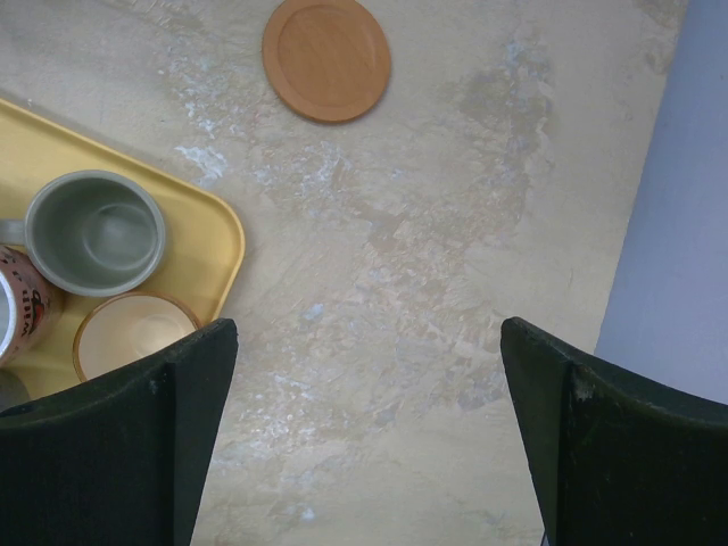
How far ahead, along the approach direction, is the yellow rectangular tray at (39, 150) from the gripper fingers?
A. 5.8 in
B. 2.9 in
A. 5.8 in
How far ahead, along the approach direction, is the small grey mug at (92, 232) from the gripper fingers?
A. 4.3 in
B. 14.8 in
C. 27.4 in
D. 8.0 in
A. 4.3 in
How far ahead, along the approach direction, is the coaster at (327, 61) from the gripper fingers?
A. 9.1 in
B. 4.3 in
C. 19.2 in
A. 9.1 in
